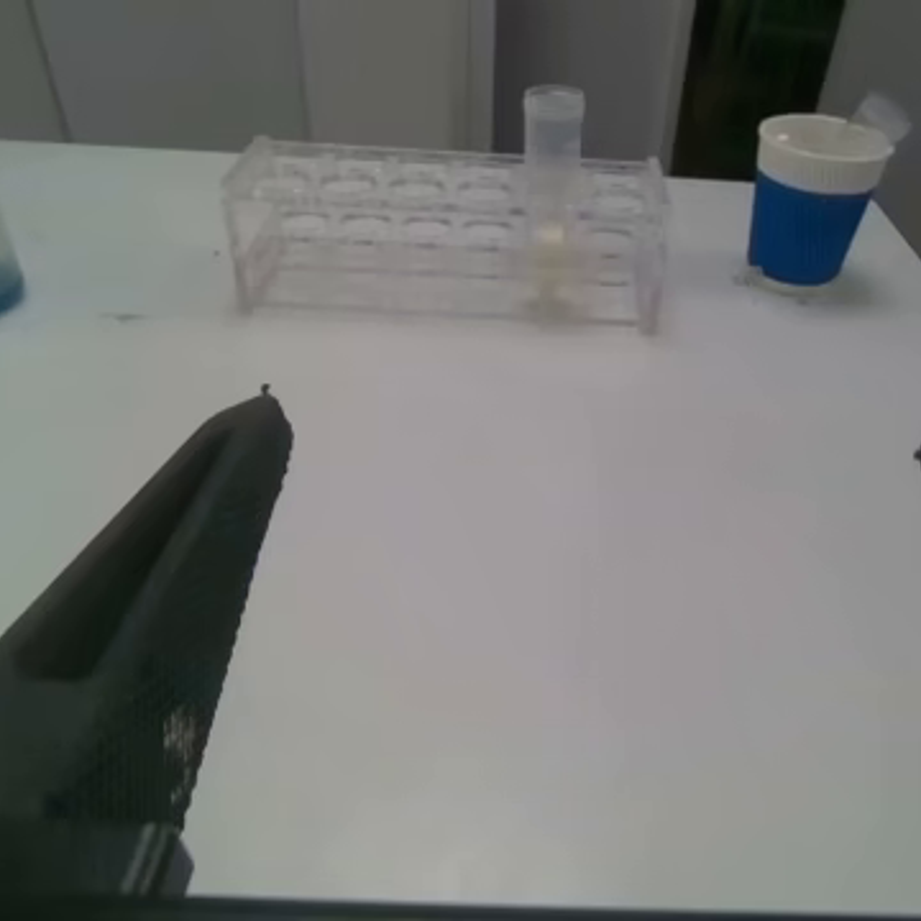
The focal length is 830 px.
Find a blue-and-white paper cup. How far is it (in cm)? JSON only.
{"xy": [825, 154], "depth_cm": 46.1}
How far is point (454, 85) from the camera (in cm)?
103.5
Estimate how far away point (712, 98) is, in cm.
264.5
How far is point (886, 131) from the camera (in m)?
0.484
